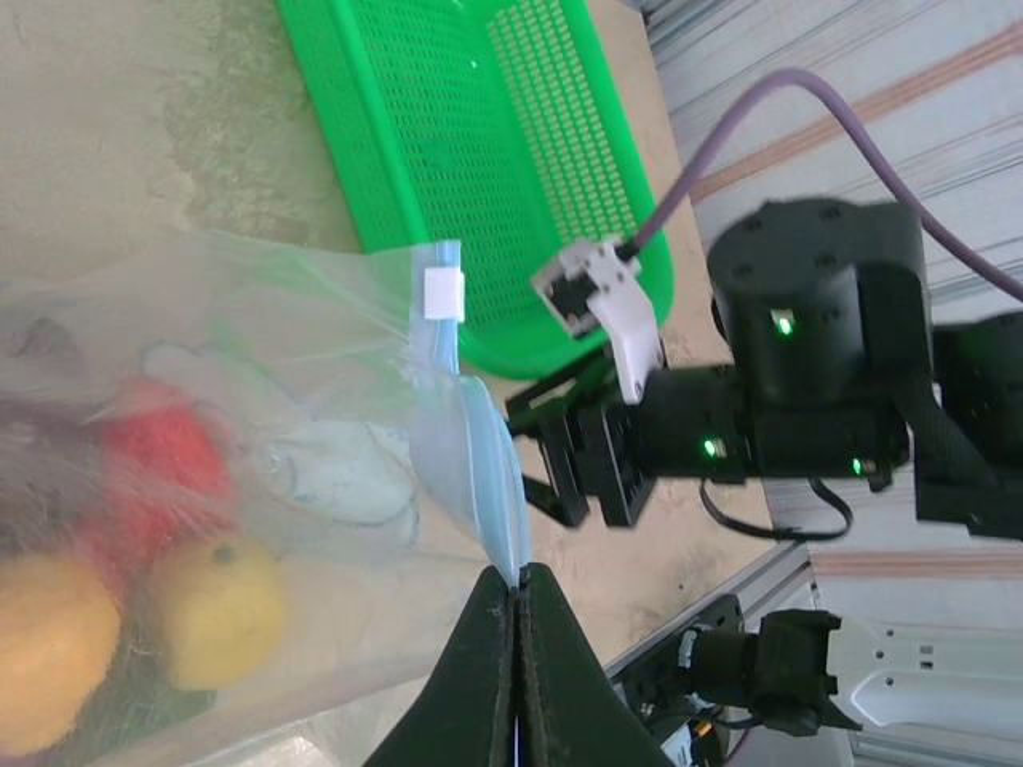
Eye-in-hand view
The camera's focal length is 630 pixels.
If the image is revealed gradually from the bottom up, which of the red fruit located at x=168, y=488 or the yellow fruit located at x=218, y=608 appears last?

The red fruit.

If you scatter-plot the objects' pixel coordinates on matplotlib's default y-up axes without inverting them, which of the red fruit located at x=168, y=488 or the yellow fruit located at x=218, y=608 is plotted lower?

The red fruit.

